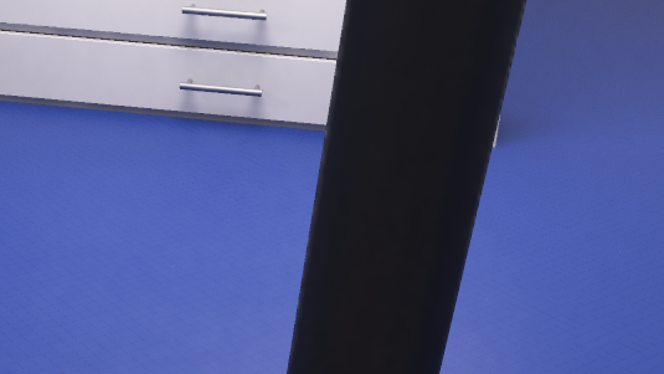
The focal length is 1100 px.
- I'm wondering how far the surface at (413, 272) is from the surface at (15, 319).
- 71.5 centimetres.
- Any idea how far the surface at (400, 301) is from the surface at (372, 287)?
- 1.2 centimetres.
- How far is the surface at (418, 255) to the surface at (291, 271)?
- 78.8 centimetres.
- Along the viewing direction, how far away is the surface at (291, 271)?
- 121.1 centimetres.
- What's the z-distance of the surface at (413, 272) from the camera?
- 43.3 centimetres.
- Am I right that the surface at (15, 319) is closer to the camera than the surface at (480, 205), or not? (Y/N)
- Y.
